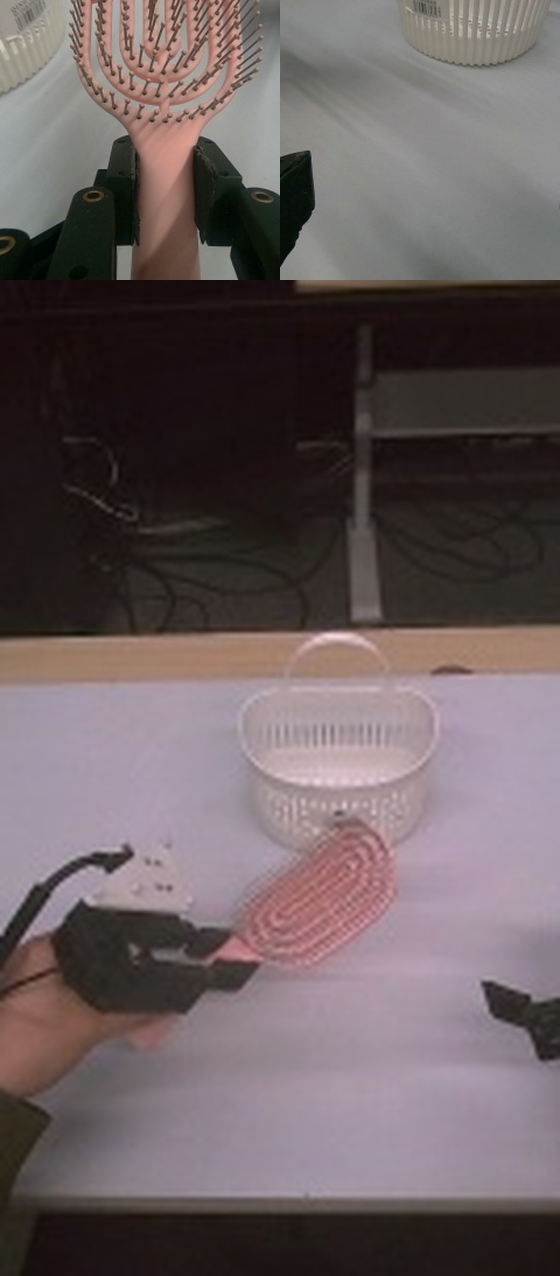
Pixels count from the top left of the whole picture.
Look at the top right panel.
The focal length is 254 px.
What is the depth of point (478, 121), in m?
0.198
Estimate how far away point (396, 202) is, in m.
0.164
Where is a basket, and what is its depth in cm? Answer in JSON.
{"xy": [474, 28], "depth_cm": 20.9}
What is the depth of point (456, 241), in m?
0.144
